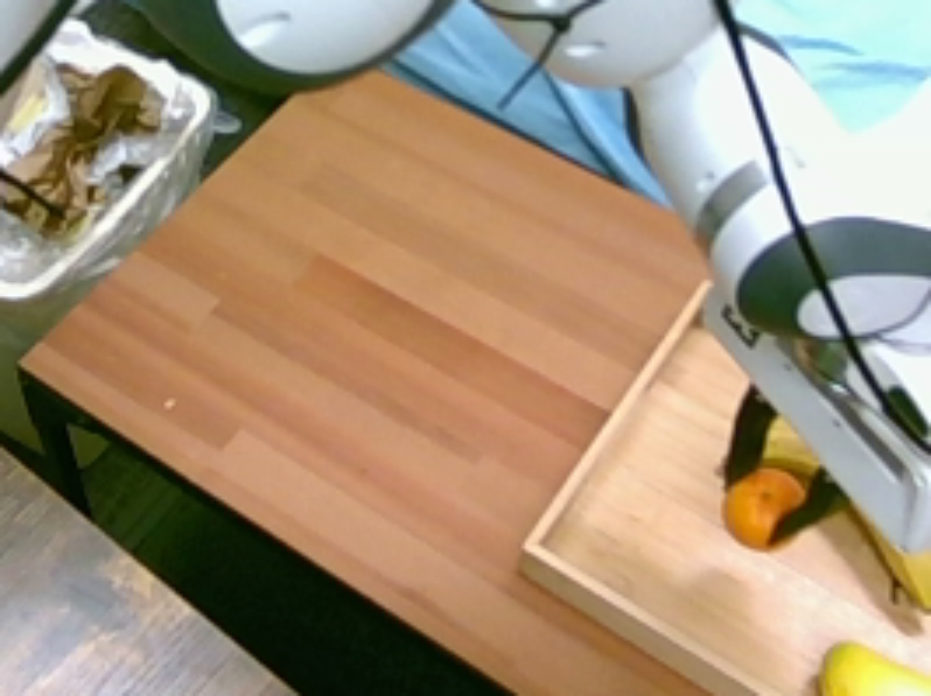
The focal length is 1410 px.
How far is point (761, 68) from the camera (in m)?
0.759
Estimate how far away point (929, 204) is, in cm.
69.5
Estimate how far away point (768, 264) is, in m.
0.700
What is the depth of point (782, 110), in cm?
74.2
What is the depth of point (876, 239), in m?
0.683
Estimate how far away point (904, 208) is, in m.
0.693
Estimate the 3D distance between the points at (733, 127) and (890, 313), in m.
0.122
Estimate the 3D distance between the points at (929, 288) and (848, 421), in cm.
16.4
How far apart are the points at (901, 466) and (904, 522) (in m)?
0.033
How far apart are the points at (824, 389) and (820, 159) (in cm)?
20.1
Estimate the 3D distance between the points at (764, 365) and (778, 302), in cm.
20.6
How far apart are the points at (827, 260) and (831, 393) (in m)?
0.194
